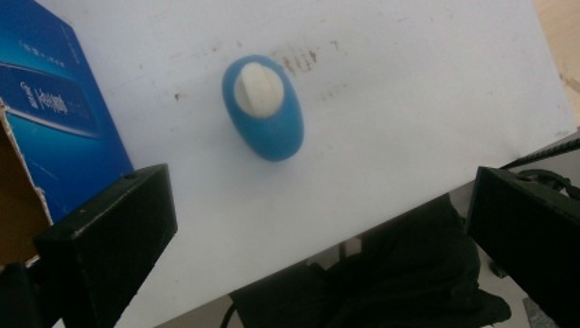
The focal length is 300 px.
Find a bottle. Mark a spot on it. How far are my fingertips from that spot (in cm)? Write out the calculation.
Where the fingertips would meet: pixel (317, 181), depth ≈ 11.2 cm
Bottle: pixel (267, 114), depth ≈ 19.7 cm
Ahead = object depth - fingertip depth = 19.7 - 11.2 = 8.5 cm
Right of the fingertips ≈ -2.5 cm
Down from the fingertips ≈ -4.0 cm
Total distance = √(ahead² + right² + down²) = √(8.5² + (-2.5)² + (-4.0)²) = 9.7 cm
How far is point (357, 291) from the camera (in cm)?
50.7
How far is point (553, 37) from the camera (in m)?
0.407
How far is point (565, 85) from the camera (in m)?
0.410
